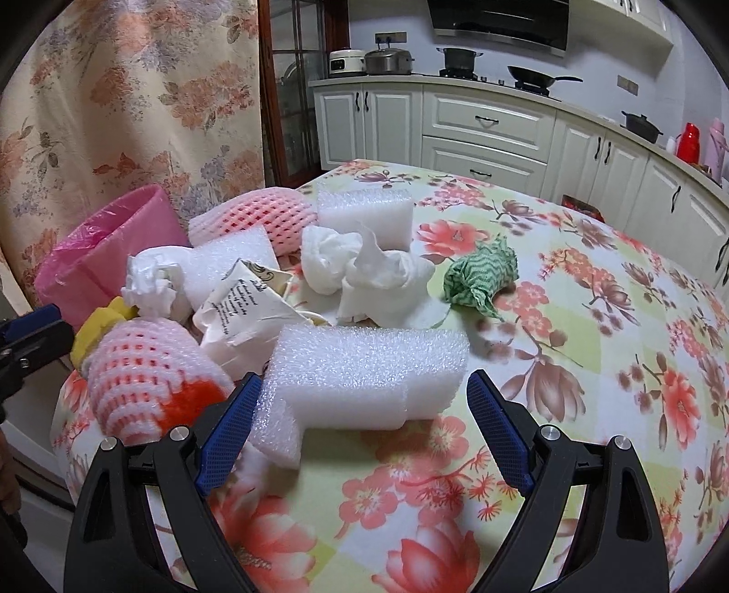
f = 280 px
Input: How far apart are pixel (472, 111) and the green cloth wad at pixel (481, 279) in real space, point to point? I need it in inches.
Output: roughly 59.0 in
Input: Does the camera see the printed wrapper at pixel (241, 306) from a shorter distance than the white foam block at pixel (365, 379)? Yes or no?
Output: no
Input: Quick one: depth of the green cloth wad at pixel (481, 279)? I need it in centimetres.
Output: roughly 17.9 cm
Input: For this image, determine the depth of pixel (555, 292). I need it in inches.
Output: roughly 8.4 in
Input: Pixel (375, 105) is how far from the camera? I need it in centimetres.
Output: roughly 140.5 cm
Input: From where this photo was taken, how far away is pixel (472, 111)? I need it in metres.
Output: roughly 1.179 m
